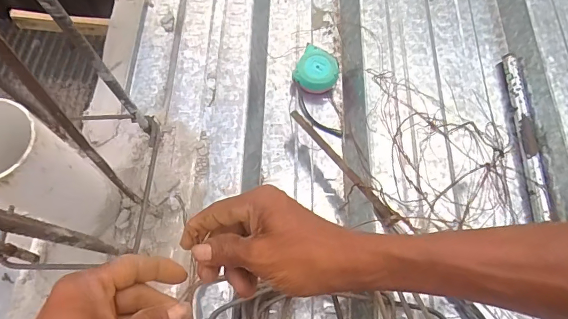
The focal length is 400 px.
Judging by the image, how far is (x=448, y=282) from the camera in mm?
260

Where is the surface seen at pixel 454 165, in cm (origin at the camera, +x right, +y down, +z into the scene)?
(28.3, 0.9, 65.9)

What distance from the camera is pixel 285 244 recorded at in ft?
0.876

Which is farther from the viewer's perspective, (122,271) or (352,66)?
(352,66)

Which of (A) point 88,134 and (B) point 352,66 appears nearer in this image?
(A) point 88,134

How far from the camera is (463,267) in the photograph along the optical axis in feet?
0.842

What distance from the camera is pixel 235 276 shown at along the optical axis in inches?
12.18

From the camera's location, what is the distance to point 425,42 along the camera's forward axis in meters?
0.746

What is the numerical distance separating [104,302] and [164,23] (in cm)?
68.6

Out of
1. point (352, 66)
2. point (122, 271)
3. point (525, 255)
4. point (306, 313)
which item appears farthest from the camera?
point (352, 66)

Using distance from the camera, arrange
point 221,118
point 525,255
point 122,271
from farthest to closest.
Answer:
point 221,118, point 122,271, point 525,255

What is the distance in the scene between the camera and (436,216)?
58.3 centimetres

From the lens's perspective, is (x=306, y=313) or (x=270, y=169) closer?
(x=306, y=313)

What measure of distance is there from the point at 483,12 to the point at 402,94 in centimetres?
35.2

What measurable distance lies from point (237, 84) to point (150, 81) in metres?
0.183

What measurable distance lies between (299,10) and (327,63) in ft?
0.596

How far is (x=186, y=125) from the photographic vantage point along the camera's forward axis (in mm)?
658

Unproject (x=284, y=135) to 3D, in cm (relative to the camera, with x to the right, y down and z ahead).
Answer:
(0.0, -4.4, 71.5)

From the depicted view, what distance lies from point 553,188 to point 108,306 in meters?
0.715

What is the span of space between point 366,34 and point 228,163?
36.9cm

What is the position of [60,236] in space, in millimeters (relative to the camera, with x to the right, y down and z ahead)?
(-199, 68, 353)

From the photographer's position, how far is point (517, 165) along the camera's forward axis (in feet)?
2.310

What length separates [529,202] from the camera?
664 mm
